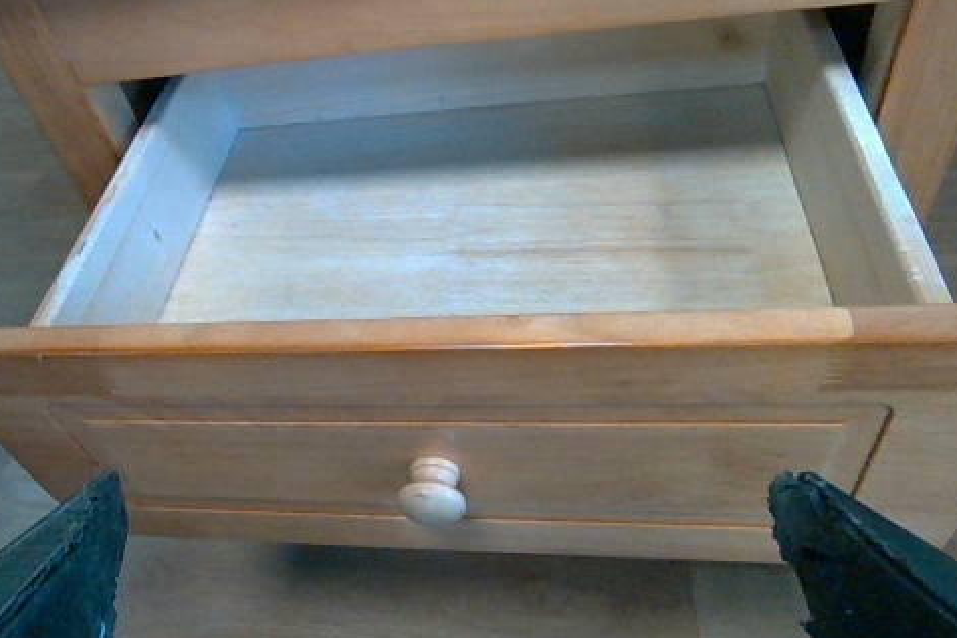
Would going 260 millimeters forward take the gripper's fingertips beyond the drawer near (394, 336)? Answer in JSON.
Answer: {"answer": true}
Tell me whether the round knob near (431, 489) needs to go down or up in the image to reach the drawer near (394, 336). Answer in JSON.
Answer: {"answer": "up"}
